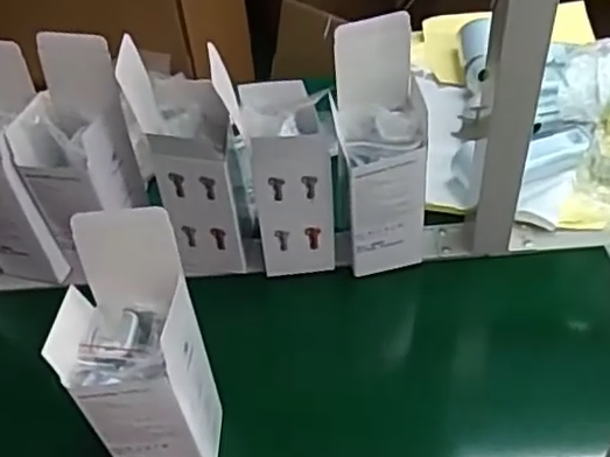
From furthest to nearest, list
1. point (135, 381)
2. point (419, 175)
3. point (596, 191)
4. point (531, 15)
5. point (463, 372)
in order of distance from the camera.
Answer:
point (463, 372)
point (596, 191)
point (419, 175)
point (531, 15)
point (135, 381)

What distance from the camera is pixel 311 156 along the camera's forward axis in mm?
639

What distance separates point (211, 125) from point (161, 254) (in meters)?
0.212

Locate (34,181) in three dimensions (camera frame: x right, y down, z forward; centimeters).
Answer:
(-25.1, -4.4, 66.8)

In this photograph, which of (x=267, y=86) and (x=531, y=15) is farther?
(x=267, y=86)

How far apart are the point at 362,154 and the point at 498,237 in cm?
17.7

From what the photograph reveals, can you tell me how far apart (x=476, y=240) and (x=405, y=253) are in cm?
7.1

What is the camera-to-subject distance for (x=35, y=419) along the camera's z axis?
0.918m

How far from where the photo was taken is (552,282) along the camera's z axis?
3.067ft

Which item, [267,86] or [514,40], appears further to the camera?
[267,86]

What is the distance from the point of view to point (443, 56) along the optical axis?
919mm

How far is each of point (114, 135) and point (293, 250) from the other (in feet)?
0.662

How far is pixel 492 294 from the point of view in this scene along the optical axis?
893mm

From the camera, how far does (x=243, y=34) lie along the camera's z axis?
1.296 metres

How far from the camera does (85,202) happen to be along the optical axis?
0.655 meters

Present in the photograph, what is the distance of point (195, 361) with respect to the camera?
553 mm

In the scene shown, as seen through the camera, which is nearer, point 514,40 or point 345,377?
point 514,40

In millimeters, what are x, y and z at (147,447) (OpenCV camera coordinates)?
(-123, 171, 567)

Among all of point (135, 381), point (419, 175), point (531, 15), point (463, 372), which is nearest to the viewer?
point (135, 381)

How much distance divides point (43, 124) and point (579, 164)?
21.23 inches

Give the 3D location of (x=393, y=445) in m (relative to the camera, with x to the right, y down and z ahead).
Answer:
(0.100, 0.245, 0.824)

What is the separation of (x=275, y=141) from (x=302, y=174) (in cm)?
4.1

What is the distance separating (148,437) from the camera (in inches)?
21.78
